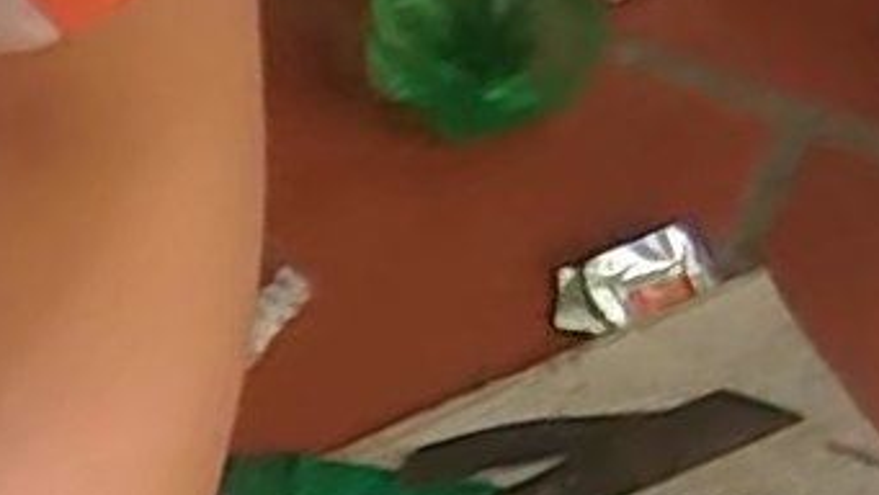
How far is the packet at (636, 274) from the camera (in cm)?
72.4
